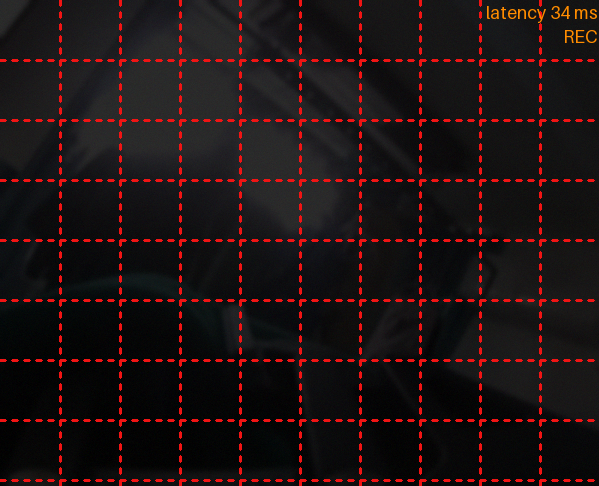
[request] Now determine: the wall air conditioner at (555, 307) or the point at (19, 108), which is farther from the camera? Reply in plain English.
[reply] Comparing how far the wall air conditioner at (555, 307) and the point at (19, 108) are from the camera, the farther is the wall air conditioner at (555, 307).
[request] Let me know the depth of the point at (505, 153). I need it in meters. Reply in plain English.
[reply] Seen from the camera, the point at (505, 153) lies at a depth of 2.32 m.
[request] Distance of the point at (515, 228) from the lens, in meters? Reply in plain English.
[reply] The photo places the point at (515, 228) at a depth of 2.92 m.
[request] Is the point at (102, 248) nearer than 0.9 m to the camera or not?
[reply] No.
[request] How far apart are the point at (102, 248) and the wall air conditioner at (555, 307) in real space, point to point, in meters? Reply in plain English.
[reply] From the point at (102, 248) to the wall air conditioner at (555, 307) it is 2.05 m.
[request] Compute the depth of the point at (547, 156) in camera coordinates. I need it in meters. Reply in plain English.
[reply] The camera is separated from the point at (547, 156) by 2.17 m.
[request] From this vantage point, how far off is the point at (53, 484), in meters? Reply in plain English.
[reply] From the viewpoint of this photo, the point at (53, 484) is 0.06 m away.
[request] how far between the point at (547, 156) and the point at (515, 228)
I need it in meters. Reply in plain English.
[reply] The point at (515, 228) lies at a distance from the point at (547, 156) of about 0.82 m.
